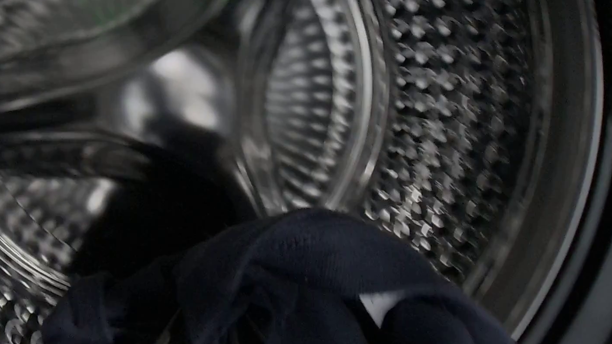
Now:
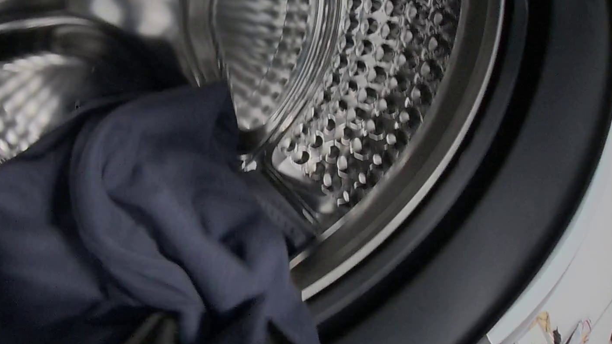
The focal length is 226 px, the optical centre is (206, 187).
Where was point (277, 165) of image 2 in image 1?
hidden
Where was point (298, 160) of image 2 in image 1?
hidden
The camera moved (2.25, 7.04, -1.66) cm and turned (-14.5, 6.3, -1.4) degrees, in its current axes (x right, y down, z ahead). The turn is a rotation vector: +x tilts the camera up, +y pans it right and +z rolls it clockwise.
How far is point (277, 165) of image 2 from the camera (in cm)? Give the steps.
Match in image 1: hidden, so can't triangulate
Depth ≈ 30.4 cm
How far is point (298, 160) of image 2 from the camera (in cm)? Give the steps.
Match in image 1: hidden, so can't triangulate
Depth ≈ 29.0 cm
